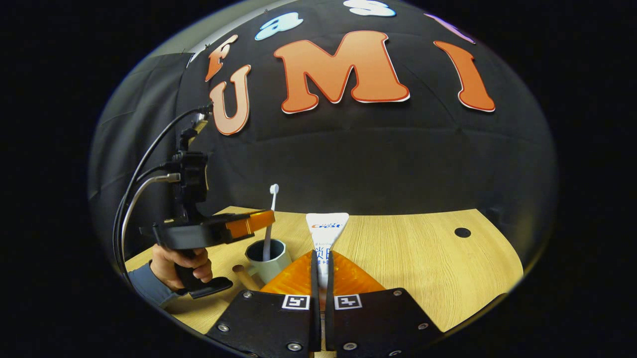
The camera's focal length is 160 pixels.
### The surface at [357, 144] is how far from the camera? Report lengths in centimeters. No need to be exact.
41

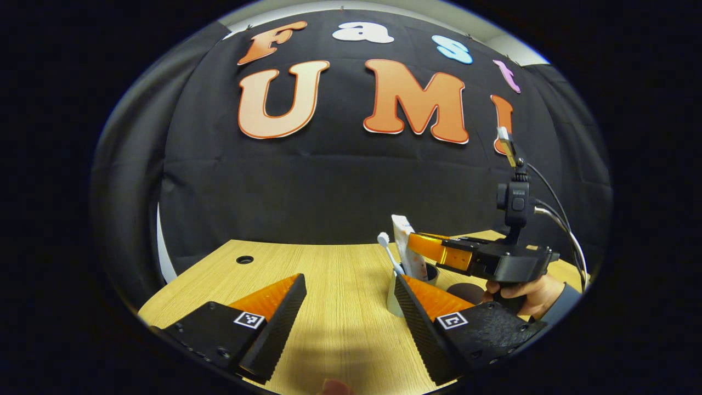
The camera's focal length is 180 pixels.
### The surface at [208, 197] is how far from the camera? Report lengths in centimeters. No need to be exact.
49

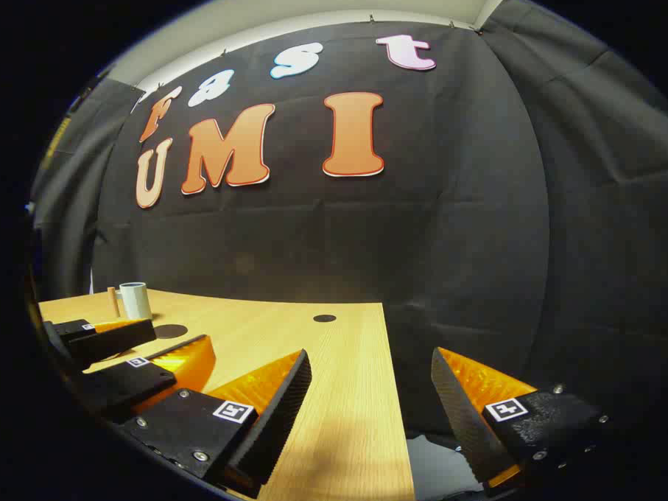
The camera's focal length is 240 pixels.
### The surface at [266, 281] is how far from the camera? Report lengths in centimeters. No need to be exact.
68

